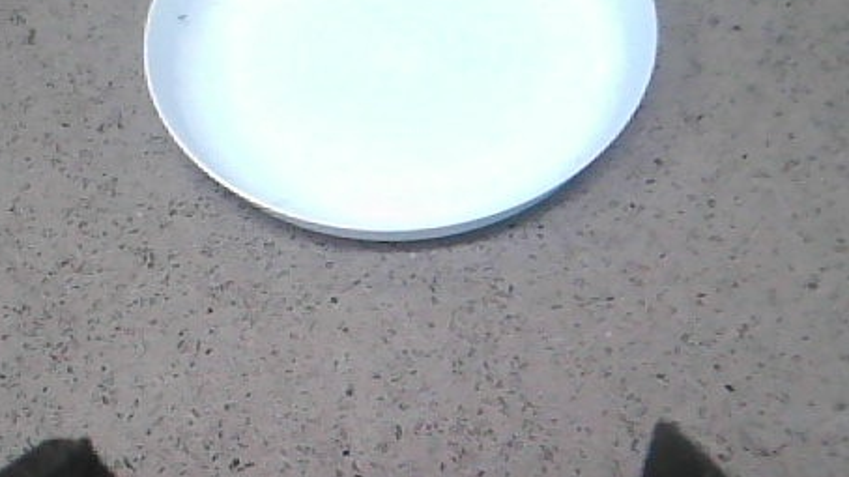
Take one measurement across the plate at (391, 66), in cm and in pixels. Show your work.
True size ≈ 17.8 cm
Edges: (146, 66), (651, 66)
Size in pixels = 651 − 146 = 505 px
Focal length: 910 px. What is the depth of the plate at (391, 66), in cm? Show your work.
Distance from the camera = focal length × true size ÷ size in pixels = 910 × 17.8 ÷ 505 = 32.1 cm
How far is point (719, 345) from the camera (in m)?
0.282
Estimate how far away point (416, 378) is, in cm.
28.3
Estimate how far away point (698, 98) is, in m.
0.330
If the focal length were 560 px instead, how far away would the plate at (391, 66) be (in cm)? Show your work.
Distance from the camera = focal length × true size ÷ size in pixels = 560 × 17.8 ÷ 505 = 19.7 cm
